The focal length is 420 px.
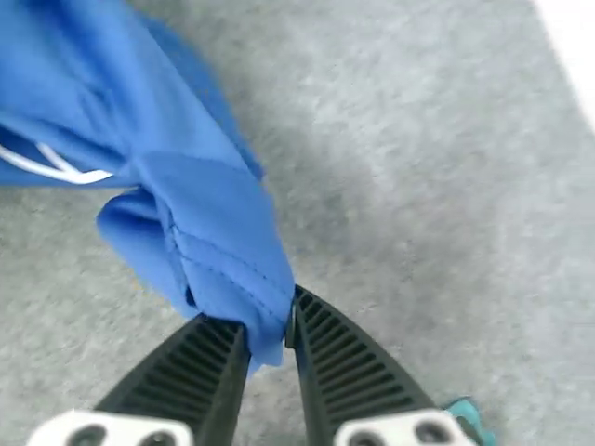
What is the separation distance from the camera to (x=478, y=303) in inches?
12.59

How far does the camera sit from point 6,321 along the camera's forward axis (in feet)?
0.760

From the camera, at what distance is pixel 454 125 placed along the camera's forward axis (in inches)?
11.67

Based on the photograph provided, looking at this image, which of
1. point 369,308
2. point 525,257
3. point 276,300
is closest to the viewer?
point 276,300

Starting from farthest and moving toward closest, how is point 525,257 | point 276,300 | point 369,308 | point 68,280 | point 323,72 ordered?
point 525,257 > point 369,308 > point 323,72 > point 68,280 > point 276,300

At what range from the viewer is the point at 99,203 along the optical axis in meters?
0.238

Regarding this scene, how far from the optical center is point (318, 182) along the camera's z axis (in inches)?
10.76

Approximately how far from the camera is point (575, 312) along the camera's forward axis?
0.349 m

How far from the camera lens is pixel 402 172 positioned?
0.289 metres

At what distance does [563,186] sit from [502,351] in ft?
0.455

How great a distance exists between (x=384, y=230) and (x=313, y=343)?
19.4 centimetres

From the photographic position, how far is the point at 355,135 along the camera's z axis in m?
0.277

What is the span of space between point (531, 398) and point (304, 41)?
1.080 ft

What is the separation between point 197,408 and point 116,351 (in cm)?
19.5

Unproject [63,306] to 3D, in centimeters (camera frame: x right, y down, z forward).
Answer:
(-13.8, 4.7, 23.9)

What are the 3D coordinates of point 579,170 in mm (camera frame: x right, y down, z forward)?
(216, -42, 332)

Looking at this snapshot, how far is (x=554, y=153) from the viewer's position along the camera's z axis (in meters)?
0.323

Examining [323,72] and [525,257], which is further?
[525,257]

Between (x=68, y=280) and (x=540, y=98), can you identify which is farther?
(x=540, y=98)

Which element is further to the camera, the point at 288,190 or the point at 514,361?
the point at 514,361

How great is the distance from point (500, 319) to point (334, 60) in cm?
23.1

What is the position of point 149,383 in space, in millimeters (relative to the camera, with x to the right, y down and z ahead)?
(-32, 33, 86)

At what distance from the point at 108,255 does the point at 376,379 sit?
20.0 cm
